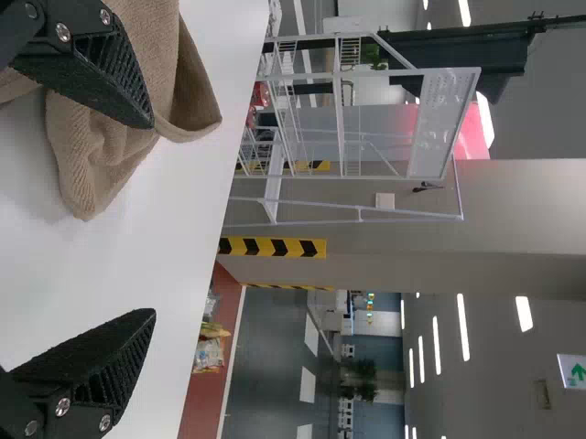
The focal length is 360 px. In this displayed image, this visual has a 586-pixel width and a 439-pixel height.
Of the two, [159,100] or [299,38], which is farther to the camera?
[299,38]

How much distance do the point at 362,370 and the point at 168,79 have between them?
10.135 metres

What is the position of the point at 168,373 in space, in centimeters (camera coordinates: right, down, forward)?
(-15.8, 19.2, 43.8)

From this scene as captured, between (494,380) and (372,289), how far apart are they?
2976 mm

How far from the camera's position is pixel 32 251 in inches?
10.23

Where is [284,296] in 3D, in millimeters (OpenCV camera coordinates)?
(-174, 1083, 4906)

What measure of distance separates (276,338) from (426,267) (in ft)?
8.802

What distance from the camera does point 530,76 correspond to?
3853 millimetres

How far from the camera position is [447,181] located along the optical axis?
2.326 meters

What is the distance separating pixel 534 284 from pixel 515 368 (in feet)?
6.791

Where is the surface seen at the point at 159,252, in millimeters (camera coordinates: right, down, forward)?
(-161, 42, 423)

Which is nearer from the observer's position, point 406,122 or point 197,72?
point 197,72

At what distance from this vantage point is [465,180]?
7.658 feet

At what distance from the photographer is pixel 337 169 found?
8.307 feet

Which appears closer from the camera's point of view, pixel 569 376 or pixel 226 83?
pixel 226 83

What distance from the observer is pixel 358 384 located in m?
9.231

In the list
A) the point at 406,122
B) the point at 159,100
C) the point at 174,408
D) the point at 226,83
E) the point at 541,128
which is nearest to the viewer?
the point at 159,100

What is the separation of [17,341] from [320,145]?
2404mm

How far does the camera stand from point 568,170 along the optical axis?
2.247 metres

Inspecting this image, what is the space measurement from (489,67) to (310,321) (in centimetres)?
605.8

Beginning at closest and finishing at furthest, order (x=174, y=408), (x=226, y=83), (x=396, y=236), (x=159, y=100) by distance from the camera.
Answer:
(x=159, y=100) → (x=174, y=408) → (x=226, y=83) → (x=396, y=236)

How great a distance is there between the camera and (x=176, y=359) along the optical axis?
458 mm

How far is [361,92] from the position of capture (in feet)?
28.008
